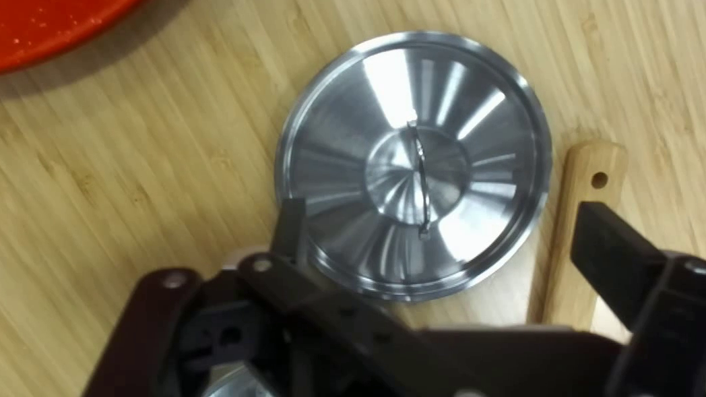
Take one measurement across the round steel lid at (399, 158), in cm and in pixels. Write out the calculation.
Actual size ≈ 12.0 cm
Endpoints: (294, 108), (534, 223)
Size in pixels = √((534 - 294)² + (223 - 108)²) = 266 px
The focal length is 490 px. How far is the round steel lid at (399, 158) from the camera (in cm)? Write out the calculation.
Distance = focal length · actual size / size in pixels = 490 · 12.0 / 266 = 22.1 cm
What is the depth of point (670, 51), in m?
0.217
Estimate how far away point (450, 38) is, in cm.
20.4
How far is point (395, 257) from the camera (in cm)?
22.5
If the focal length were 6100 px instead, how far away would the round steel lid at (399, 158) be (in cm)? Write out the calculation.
Distance = focal length · actual size / size in pixels = 6100 · 12.0 / 266 = 275.2 cm
